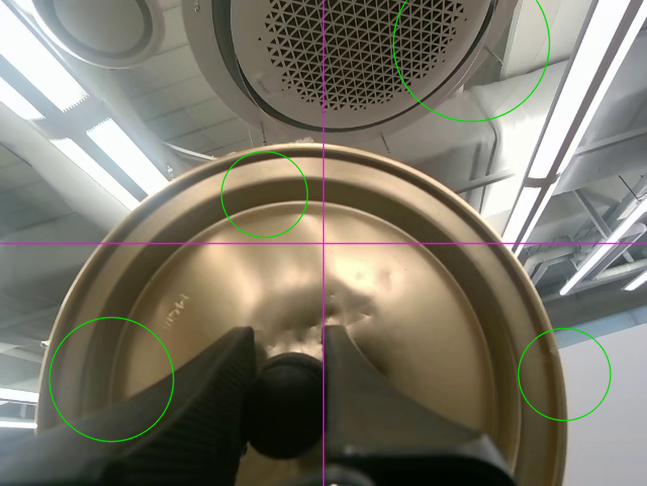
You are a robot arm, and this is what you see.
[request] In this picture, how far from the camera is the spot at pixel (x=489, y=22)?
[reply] Roughly 3.9 feet from the viewpoint.
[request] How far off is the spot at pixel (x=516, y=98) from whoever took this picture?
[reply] I'd say 6.3 feet.
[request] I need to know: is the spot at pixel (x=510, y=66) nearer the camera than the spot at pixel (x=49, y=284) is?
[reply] Yes.
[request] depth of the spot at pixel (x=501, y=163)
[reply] The camera is 6.7 feet from the spot at pixel (x=501, y=163).
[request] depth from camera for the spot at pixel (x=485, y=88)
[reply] About 6.5 feet.
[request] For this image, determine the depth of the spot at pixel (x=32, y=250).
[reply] Estimated at 7.9 feet.
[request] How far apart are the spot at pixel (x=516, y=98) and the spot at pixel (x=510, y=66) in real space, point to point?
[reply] About 0.5 feet, straight-line.
